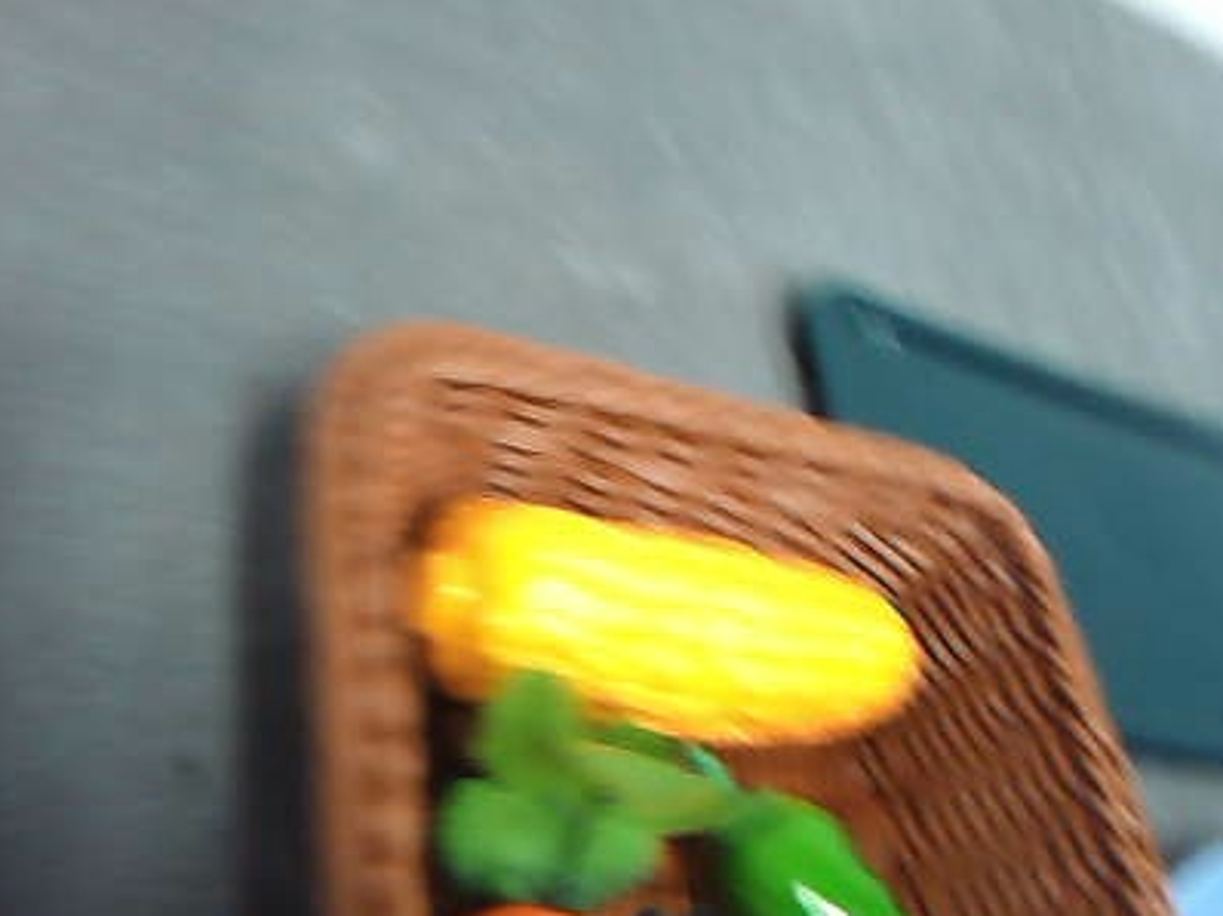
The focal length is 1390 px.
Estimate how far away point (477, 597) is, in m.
0.27
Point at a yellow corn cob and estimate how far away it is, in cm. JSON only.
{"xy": [699, 637], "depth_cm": 29.4}
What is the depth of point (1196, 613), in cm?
51.1
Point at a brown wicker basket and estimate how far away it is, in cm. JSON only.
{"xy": [994, 800], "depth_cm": 34.8}
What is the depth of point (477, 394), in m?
0.29
